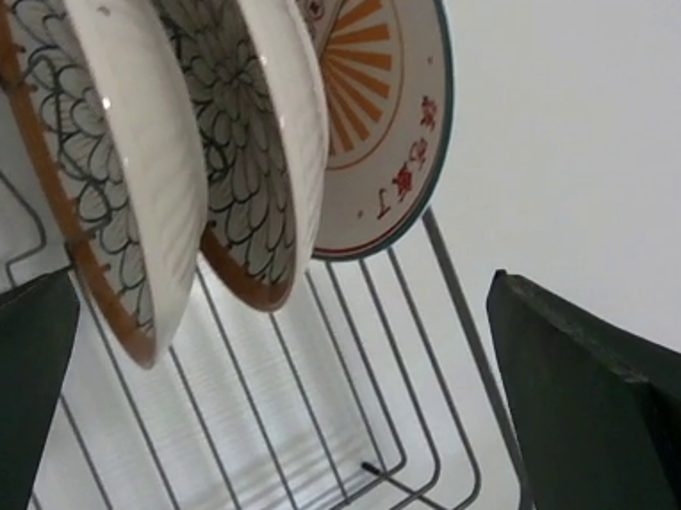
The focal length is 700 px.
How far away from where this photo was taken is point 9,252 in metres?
0.36

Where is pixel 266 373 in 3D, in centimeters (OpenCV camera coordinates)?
(-4.5, 7.1, 42.6)

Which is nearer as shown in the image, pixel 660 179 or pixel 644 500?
pixel 644 500

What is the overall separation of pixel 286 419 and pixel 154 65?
27.8 cm

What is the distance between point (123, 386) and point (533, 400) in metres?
0.31

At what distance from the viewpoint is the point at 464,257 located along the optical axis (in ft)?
1.64

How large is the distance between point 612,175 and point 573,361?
0.51m

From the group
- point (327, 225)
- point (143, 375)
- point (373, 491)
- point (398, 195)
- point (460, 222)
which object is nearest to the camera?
point (398, 195)

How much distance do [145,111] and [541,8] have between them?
43.9 centimetres

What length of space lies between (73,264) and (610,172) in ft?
1.38

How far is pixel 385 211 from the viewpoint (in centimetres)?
32.1

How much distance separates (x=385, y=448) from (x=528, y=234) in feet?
0.62

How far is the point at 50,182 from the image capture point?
1.155ft

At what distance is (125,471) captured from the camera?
38.7 centimetres

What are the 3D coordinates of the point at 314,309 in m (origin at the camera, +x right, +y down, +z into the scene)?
(-0.017, 0.033, 0.442)

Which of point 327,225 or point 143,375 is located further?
point 143,375

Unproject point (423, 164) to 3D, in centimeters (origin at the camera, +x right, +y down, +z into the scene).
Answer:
(3.5, -3.8, 29.3)

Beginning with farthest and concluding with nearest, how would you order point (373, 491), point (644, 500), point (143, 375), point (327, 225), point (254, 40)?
point (373, 491) > point (143, 375) > point (327, 225) > point (254, 40) > point (644, 500)

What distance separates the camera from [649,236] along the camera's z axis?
1.925ft

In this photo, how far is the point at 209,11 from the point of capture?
30.9cm

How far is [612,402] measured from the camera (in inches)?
3.60

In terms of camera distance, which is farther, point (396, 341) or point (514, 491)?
point (514, 491)

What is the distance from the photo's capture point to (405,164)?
1.014ft
